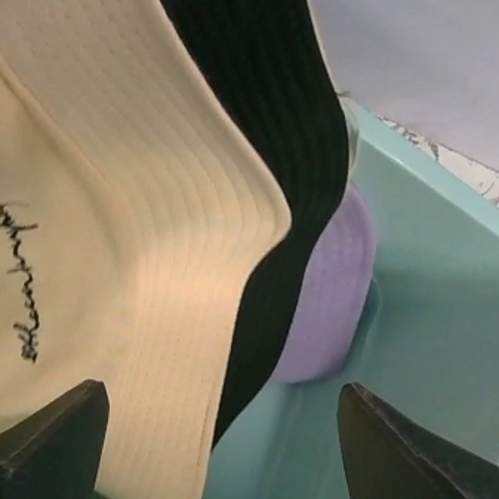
If the tan hat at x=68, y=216 were pushed a little toward the left edge of the frame, would it get farther from the centre? Yes.
Swinging the camera right or left would put the tan hat closer to the centre of view. Which is it? Left.
